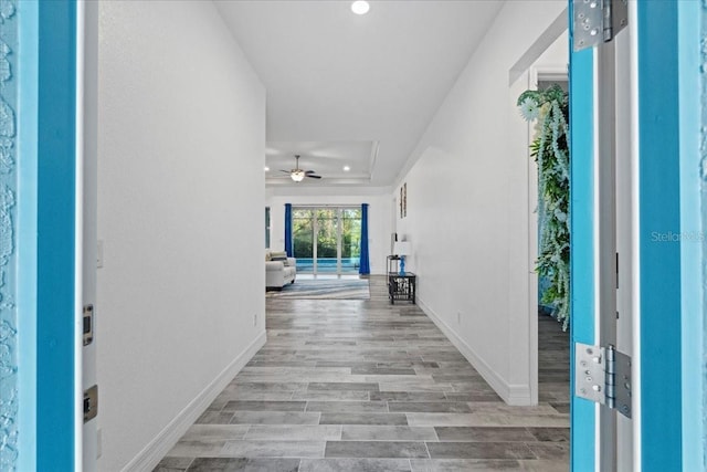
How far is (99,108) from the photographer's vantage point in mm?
1454

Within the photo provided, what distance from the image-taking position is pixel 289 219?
11391mm

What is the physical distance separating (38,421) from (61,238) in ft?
0.85

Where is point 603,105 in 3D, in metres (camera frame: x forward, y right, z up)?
(0.63, 0.42, 0.22)

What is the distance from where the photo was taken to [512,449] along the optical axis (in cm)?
200

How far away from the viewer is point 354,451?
77.4 inches

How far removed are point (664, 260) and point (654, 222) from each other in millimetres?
55

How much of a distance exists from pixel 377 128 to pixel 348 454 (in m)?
4.36

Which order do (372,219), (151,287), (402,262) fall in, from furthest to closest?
(372,219) → (402,262) → (151,287)

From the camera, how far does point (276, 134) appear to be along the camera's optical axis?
18.2 ft

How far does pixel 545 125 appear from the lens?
61.0 inches

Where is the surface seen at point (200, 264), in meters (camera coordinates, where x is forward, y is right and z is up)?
(2.38, -0.98, -0.18)

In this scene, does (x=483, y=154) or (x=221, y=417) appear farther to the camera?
(x=483, y=154)

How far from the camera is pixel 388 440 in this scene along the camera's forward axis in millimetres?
2068

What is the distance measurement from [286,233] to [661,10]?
11123mm

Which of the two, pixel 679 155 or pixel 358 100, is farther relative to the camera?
pixel 358 100

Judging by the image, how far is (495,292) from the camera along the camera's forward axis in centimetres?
278

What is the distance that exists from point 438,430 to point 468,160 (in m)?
2.26

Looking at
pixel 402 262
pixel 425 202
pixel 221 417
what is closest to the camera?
pixel 221 417

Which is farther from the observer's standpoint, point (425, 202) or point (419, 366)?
point (425, 202)

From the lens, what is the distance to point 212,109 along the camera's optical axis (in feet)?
8.38

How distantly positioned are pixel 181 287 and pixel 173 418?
2.31 ft

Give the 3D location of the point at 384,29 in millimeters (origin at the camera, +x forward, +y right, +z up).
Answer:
(2852, 241, 1580)
